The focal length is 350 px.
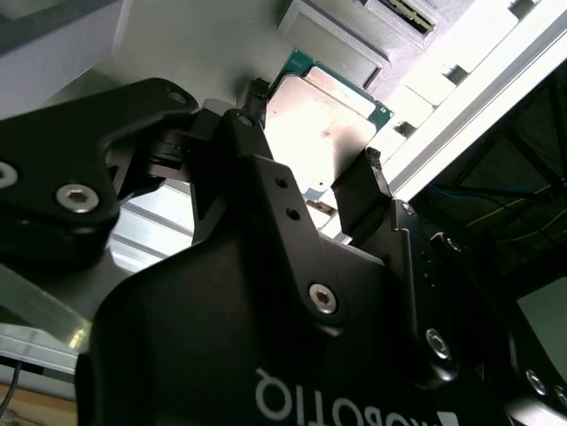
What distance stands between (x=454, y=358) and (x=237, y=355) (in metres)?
0.049

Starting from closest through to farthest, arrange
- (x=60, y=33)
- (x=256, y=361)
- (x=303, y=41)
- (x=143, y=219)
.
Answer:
(x=256, y=361), (x=60, y=33), (x=303, y=41), (x=143, y=219)

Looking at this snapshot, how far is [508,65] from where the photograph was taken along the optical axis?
0.192m

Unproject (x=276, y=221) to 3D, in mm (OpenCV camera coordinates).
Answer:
(-1, 2, 79)

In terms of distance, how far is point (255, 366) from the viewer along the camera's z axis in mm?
61

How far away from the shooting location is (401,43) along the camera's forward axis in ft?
0.591

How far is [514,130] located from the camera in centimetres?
107.7

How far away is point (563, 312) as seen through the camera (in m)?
1.026

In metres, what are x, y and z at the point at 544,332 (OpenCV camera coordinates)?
(0.796, 0.364, 1.050)

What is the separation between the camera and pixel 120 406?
0.049 m

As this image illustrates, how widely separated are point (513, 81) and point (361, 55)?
0.093 metres

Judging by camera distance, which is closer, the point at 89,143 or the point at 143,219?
the point at 89,143

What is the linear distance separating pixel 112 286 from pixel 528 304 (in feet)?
4.535

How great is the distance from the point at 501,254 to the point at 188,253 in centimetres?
169.6

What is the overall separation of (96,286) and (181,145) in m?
0.054

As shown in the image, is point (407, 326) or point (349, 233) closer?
point (407, 326)

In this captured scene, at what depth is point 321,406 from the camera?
61 millimetres

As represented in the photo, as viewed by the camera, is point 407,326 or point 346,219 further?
point 346,219

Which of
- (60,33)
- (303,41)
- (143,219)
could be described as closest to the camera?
(60,33)

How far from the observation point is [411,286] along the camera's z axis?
0.088m

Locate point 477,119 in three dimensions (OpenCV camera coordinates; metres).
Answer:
(0.119, -0.056, 0.212)

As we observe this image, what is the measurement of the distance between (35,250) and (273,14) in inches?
6.27

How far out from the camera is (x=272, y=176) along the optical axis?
9.2 cm
